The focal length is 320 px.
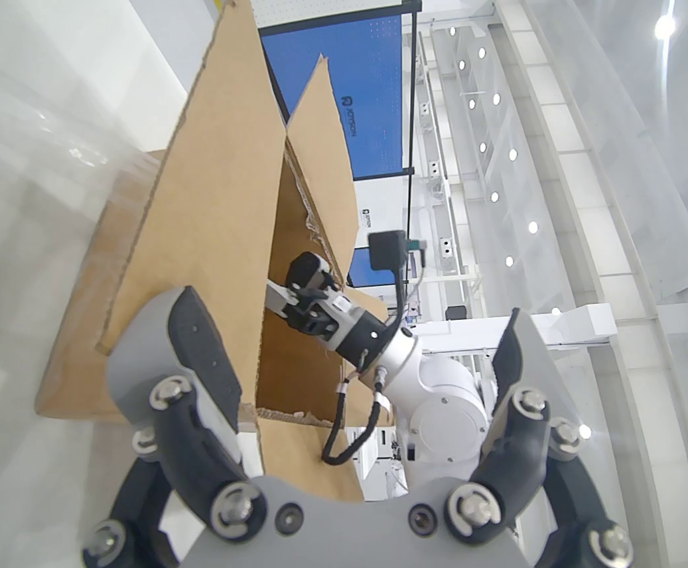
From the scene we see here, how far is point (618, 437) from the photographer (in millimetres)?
3986

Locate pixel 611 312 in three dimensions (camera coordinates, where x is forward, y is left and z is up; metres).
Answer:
(3.904, -3.513, -0.367)

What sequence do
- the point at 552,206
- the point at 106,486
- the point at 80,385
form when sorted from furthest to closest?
1. the point at 552,206
2. the point at 106,486
3. the point at 80,385

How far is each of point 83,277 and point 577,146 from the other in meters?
6.138

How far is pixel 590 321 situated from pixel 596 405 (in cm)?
138.8

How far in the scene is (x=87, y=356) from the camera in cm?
21.2

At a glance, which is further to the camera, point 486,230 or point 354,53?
point 486,230

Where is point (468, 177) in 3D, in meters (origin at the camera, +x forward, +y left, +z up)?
(6.641, -2.619, 2.254)

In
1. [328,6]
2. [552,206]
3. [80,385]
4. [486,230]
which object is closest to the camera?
[80,385]

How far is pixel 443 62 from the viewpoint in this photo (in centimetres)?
707.8

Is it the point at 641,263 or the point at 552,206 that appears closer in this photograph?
the point at 641,263

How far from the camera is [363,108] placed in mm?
2545

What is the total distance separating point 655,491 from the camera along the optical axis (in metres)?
3.301

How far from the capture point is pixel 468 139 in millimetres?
6790

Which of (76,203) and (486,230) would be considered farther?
(486,230)

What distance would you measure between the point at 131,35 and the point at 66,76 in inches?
4.38

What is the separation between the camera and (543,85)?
16.389 feet

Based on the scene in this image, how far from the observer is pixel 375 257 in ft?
0.924

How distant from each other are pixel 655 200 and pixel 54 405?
17.997 feet

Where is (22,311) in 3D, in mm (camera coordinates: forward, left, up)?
(209, 217, -18)

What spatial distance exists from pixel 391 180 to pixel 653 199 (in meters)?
3.451

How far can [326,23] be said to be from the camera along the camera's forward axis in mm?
2007

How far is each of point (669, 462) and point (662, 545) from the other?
101.6cm
